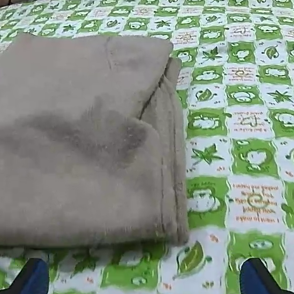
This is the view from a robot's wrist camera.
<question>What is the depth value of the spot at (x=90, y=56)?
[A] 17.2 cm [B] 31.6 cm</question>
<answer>[B]</answer>
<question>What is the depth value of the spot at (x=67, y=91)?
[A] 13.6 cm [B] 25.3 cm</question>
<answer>[B]</answer>
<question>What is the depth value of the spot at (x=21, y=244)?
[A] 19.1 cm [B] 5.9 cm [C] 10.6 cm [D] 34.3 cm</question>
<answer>[A]</answer>
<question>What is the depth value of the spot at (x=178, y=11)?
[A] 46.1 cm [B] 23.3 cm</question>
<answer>[A]</answer>
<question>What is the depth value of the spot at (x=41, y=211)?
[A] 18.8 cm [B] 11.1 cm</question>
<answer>[A]</answer>
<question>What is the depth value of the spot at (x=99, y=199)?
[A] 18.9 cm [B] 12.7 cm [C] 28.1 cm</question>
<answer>[A]</answer>
